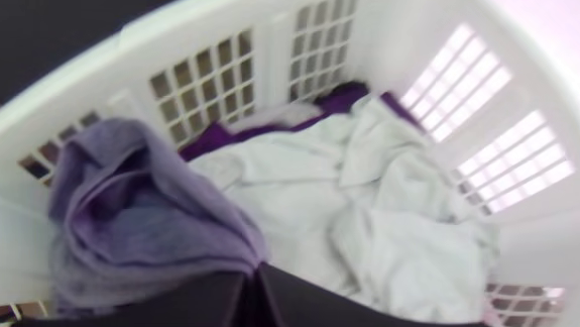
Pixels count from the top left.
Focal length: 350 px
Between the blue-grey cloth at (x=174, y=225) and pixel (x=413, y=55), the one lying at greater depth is pixel (x=413, y=55).
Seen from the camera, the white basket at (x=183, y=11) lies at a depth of 223 millimeters.
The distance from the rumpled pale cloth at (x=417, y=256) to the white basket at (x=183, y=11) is 306 millimeters.
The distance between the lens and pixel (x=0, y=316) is 175 millimeters.
